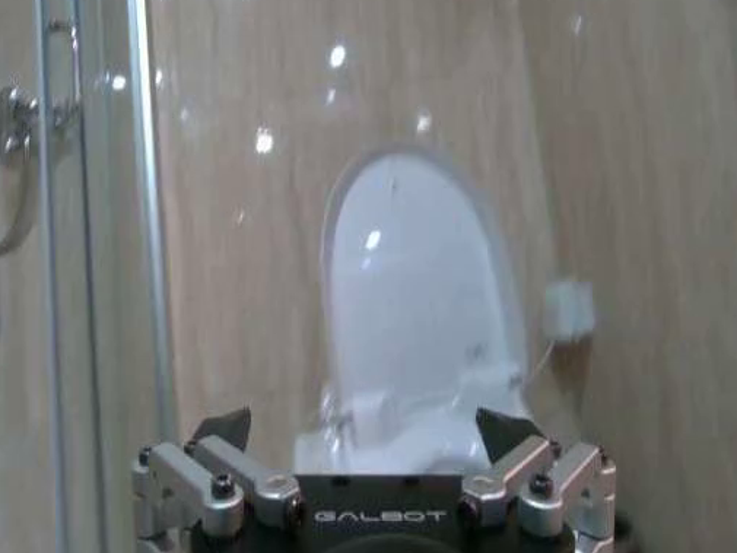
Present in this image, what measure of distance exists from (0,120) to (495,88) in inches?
52.47

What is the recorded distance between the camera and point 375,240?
3.402 feet

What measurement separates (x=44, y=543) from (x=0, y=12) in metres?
1.035

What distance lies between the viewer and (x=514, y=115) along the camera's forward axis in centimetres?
140.0

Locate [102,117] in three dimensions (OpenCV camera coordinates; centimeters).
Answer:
(-71.4, -32.1, 122.5)

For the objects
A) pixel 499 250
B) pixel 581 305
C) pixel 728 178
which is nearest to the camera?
pixel 728 178

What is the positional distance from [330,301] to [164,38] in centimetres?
79.0

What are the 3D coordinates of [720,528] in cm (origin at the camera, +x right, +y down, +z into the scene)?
(63.3, 34.2, 89.9)

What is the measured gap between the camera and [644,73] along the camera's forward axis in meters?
0.975

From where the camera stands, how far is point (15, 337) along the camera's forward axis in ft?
3.703

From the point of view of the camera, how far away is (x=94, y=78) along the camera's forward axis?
1.202 metres

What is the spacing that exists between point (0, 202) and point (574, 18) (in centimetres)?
148.1

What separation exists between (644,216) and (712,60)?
0.848ft

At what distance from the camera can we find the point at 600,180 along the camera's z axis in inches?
44.68

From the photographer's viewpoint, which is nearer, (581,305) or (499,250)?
(499,250)

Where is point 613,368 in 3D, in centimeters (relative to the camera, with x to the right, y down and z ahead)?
(57.2, 16.1, 114.7)

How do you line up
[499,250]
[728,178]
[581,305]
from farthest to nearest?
[581,305] > [499,250] > [728,178]

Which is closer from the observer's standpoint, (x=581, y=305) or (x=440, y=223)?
(x=440, y=223)

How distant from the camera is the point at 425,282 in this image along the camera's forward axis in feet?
3.367

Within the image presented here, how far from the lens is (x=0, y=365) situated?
1.117m

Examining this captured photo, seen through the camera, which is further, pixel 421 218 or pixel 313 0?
pixel 313 0

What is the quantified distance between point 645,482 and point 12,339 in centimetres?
150.9

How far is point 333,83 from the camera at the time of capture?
4.365ft
